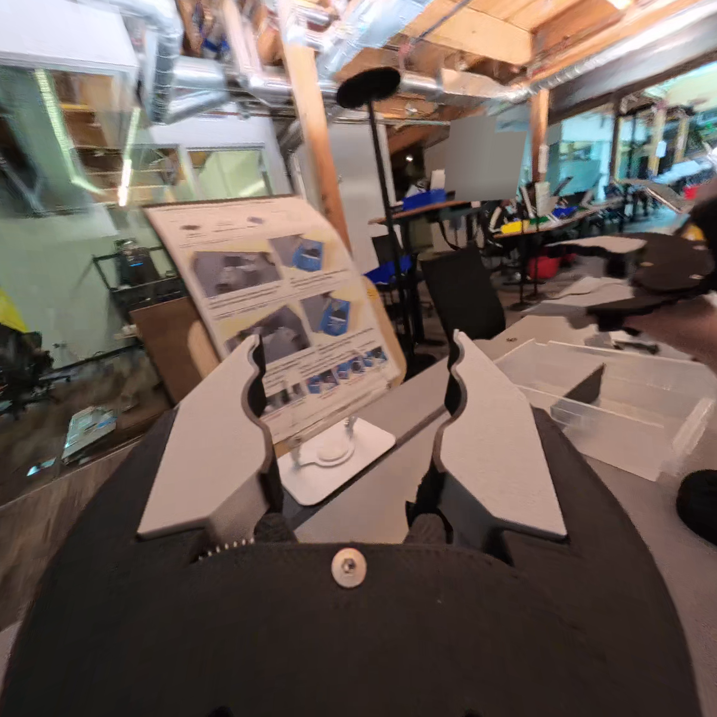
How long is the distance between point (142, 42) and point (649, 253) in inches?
137.93

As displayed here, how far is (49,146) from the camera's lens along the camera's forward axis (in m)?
3.503

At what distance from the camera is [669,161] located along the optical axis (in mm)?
4958

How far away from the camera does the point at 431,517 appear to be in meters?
0.061

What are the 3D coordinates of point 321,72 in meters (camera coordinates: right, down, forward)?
(-0.367, -2.852, 3.001)

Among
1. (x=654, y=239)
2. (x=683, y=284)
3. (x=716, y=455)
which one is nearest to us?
(x=683, y=284)

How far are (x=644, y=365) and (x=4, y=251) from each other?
733.7 centimetres

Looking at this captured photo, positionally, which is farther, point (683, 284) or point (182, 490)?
point (683, 284)

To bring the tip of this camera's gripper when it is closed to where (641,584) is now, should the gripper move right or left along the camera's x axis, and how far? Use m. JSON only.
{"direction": "right", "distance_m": 0.049}

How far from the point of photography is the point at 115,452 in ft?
7.568

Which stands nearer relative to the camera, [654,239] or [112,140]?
[654,239]

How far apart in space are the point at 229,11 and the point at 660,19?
201.24 inches

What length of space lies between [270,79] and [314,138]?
1.891ft

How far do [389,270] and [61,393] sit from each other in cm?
479.7

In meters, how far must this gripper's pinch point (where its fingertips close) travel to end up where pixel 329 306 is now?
0.385

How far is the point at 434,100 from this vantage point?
166.63 inches

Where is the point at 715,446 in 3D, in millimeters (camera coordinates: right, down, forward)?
(543, 134, 457)

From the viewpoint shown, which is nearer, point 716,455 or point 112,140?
point 716,455

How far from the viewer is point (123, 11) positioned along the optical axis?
1801mm

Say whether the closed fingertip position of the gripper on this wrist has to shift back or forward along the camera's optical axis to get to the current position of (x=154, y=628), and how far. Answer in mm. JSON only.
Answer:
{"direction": "back", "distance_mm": 109}

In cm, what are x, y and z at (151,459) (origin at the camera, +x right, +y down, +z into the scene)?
(-5.1, 2.5, 7.4)

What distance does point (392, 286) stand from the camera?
2514 mm

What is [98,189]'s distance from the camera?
4.764 m

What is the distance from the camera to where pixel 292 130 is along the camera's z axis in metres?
3.751

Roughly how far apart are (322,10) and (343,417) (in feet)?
11.490

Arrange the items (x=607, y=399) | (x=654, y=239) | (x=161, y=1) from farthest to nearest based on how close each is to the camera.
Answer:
(x=161, y=1) → (x=607, y=399) → (x=654, y=239)

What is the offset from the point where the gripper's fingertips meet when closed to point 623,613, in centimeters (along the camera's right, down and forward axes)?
(4.3, 5.5, -10.5)
